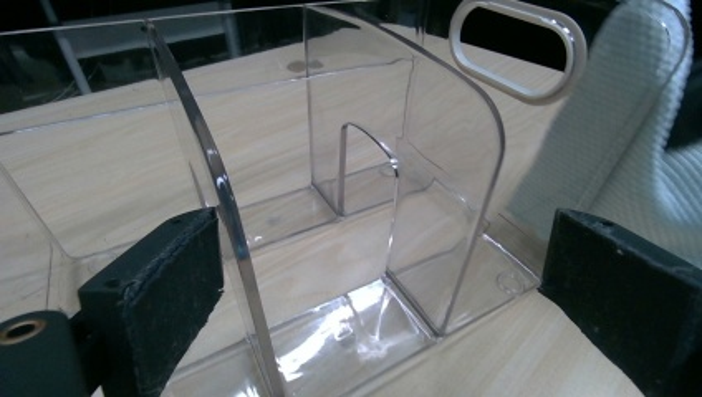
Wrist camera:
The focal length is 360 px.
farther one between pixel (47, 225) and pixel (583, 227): pixel (47, 225)
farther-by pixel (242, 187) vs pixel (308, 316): 81 millimeters
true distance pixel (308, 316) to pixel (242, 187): 123 millimeters
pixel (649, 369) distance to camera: 61 millimeters
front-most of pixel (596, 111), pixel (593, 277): pixel (593, 277)
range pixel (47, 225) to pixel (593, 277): 299 millimeters
